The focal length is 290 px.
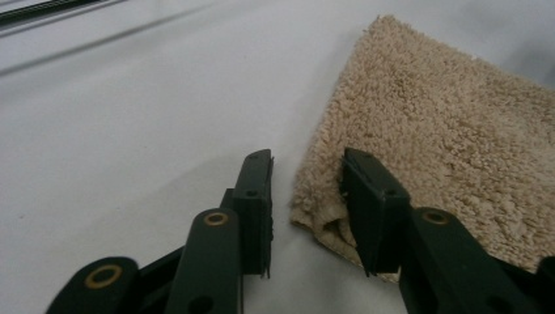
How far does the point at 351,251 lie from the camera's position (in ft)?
0.307

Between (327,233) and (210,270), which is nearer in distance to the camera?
(210,270)

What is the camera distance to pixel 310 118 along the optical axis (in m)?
0.136

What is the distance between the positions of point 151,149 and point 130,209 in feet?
0.081

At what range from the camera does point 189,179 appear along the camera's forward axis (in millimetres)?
110

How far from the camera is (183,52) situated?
0.137 meters

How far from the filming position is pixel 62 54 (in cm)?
12.3

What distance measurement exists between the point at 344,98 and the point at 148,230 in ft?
0.305

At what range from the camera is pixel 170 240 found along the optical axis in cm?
9.9

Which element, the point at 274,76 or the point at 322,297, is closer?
the point at 322,297

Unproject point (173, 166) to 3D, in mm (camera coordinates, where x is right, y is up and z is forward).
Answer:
(-41, -4, 111)

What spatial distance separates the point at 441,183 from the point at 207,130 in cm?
9.6

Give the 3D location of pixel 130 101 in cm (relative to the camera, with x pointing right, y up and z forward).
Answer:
(-6.3, 2.4, 12.0)

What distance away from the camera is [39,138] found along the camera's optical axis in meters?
0.105

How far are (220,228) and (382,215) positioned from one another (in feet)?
0.129

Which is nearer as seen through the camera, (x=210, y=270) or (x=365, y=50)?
(x=210, y=270)

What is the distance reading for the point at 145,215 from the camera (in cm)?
10.1
